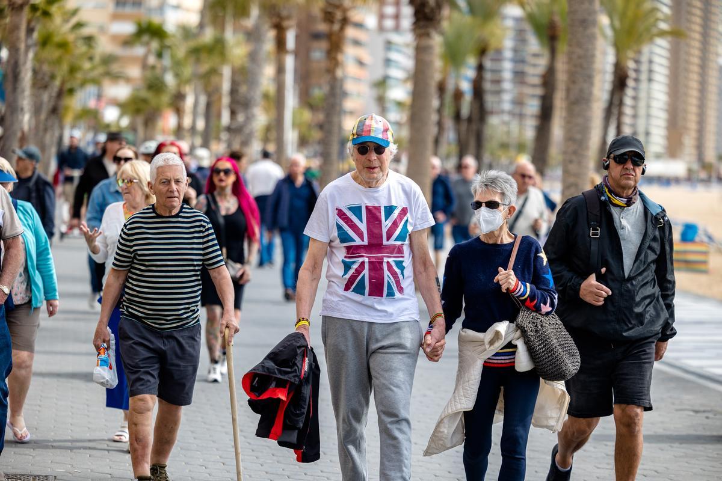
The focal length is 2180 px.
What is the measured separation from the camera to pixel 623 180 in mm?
11023

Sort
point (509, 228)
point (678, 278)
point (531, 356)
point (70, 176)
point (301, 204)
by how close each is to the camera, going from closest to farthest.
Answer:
point (531, 356) → point (509, 228) → point (301, 204) → point (678, 278) → point (70, 176)

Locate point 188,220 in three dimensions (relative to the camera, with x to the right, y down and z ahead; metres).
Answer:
(-0.88, -0.10, 11.04)

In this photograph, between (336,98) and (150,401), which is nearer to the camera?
(150,401)

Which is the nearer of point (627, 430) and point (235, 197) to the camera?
point (627, 430)

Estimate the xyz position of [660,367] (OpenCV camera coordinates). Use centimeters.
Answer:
(299, 127, 2172)

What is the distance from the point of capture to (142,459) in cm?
1089

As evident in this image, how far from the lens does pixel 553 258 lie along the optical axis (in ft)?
37.7

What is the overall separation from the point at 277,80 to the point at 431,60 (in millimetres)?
32730

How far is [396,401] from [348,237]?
81cm

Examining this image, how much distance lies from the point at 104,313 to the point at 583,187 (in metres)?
14.5

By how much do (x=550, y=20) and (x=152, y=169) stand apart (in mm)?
60003

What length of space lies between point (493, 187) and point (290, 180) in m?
19.6

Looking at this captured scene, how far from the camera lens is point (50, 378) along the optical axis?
1773cm

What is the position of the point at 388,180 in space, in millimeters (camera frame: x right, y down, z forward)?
(131, -289, 10398)

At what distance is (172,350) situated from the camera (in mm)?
10945

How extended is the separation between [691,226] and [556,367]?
115 ft

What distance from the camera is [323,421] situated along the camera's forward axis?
52.0 ft

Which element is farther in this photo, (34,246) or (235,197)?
(235,197)

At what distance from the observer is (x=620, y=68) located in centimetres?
7800

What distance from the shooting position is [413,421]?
618 inches

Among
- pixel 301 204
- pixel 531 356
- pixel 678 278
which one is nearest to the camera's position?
pixel 531 356

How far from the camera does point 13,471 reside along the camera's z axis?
12.0m
